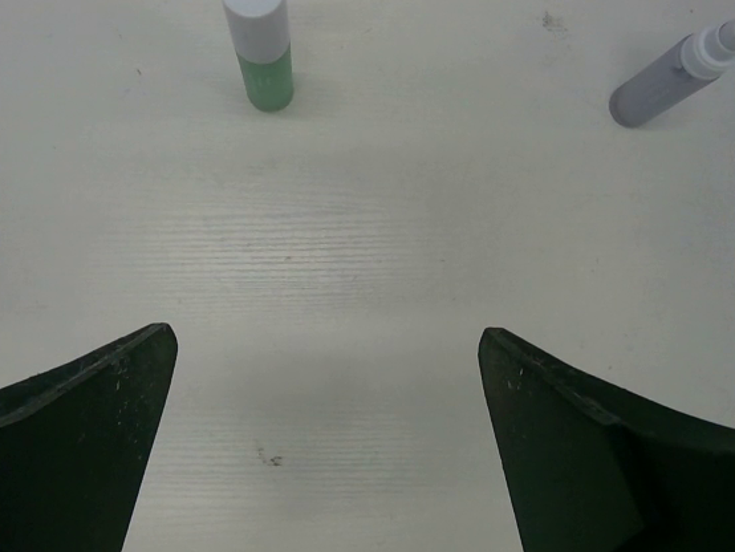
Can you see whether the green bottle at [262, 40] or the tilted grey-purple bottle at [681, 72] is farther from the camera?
tilted grey-purple bottle

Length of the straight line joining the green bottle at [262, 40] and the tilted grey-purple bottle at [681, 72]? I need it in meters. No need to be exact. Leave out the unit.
0.24

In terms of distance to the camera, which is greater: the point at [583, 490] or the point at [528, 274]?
point at [528, 274]

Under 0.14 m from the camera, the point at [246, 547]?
no

